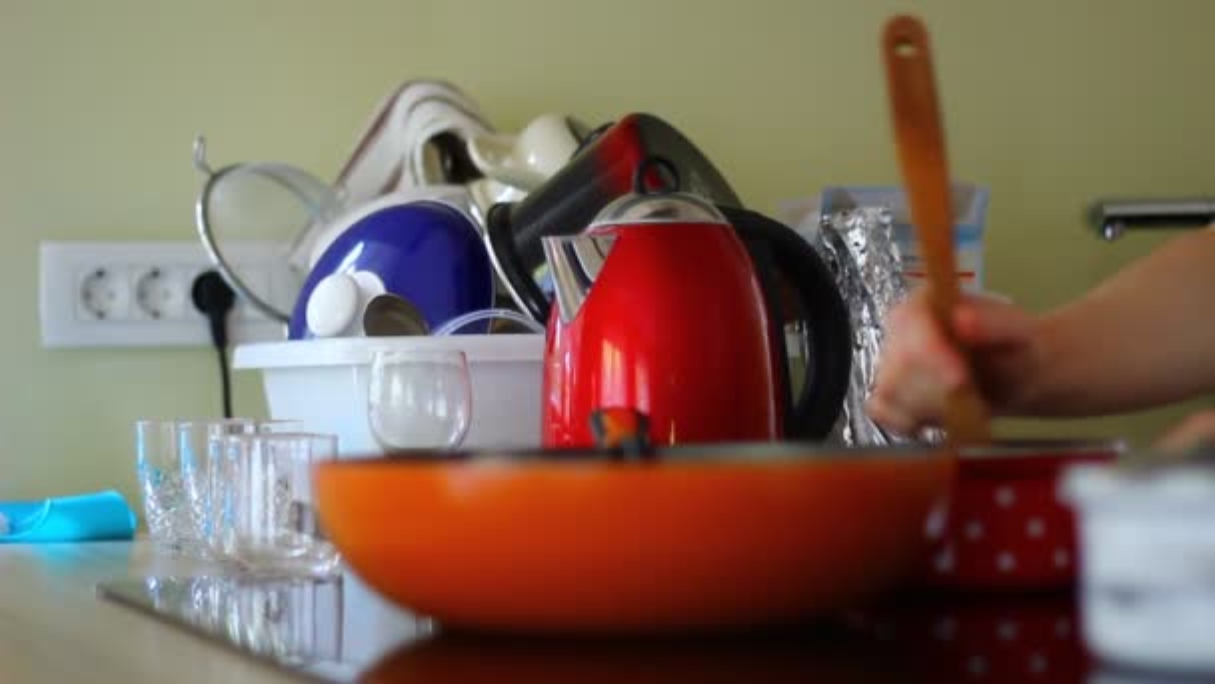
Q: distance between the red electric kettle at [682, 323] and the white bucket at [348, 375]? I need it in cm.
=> 31.1
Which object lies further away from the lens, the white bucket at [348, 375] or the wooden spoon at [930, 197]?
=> white bucket
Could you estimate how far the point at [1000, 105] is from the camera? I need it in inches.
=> 100.7
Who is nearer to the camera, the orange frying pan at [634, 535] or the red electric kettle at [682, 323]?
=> orange frying pan
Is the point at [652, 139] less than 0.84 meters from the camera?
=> no
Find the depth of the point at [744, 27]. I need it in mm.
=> 2491
